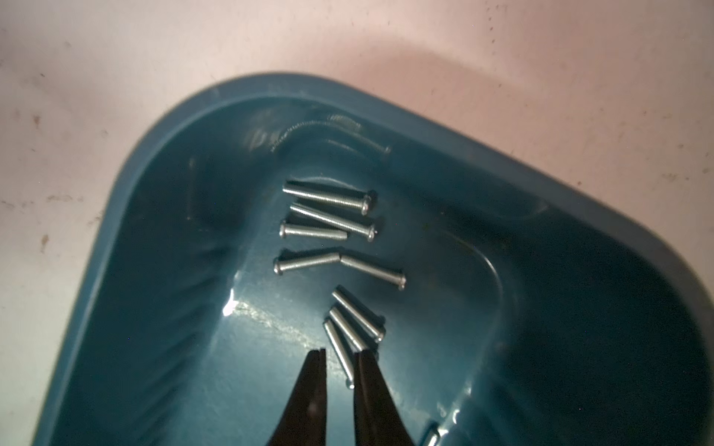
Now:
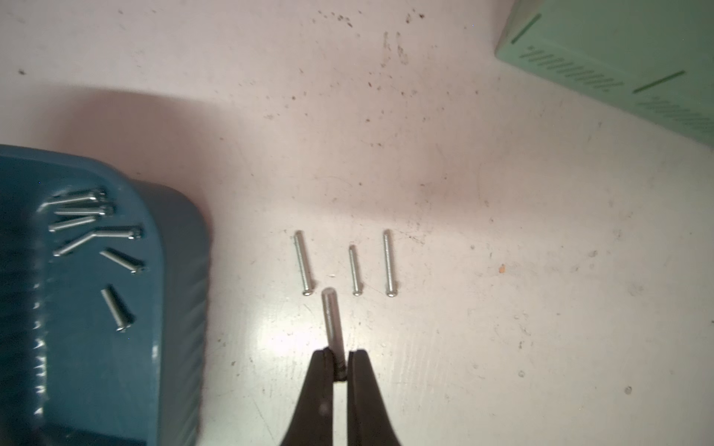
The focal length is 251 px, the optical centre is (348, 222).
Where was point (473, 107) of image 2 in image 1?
out of view
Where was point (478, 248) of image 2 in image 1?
out of view
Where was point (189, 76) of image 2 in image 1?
[564, 79]
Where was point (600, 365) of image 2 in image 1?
out of view
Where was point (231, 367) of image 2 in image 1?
out of view
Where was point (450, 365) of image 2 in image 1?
out of view
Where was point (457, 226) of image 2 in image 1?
out of view
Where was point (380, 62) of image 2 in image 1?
out of view
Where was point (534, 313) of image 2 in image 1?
out of view
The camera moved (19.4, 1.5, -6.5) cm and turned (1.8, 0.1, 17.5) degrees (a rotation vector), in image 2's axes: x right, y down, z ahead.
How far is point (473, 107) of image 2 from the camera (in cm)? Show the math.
In image 1: out of view, so can't triangulate
Estimated depth ≈ 17.7 cm
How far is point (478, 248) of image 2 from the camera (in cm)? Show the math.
In image 1: out of view, so can't triangulate
Estimated depth ≈ 18.3 cm
